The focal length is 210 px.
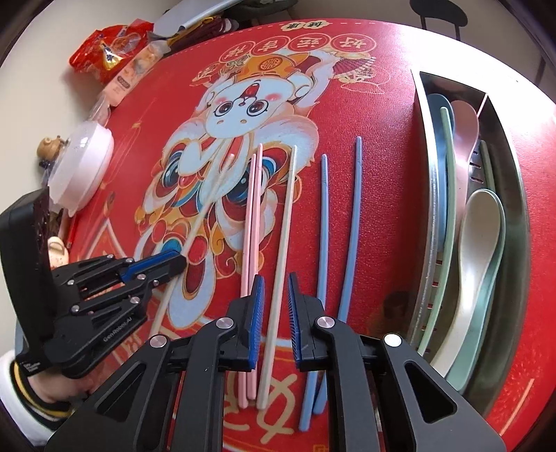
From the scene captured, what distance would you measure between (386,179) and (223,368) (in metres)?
0.17

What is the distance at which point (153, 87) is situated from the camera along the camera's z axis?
389 millimetres

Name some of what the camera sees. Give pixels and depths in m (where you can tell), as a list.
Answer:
- white lidded bowl (83,163)
- metal tray (432,231): 0.095 m
- striped sleeve (20,392)
- red snack packet (104,59)

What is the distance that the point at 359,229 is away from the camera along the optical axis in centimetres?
14.9

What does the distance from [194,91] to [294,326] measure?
379 millimetres

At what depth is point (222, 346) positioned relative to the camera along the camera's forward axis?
6.5cm

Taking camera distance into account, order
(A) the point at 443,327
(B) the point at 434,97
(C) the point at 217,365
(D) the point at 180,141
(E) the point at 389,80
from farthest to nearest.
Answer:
1. (D) the point at 180,141
2. (E) the point at 389,80
3. (B) the point at 434,97
4. (A) the point at 443,327
5. (C) the point at 217,365

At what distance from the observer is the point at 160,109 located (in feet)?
1.05

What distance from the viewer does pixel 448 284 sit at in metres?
0.11

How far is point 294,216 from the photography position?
170 millimetres

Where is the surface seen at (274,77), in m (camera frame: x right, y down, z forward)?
(0.001, -0.207, 0.235)

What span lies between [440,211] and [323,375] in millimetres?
139

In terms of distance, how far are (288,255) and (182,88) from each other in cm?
38.1

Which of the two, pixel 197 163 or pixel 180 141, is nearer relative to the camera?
pixel 197 163

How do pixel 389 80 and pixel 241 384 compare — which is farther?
pixel 389 80

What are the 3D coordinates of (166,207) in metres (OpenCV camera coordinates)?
(-0.123, -0.027, 0.224)

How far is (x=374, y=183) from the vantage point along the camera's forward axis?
15.5 cm

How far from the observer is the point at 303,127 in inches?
7.59
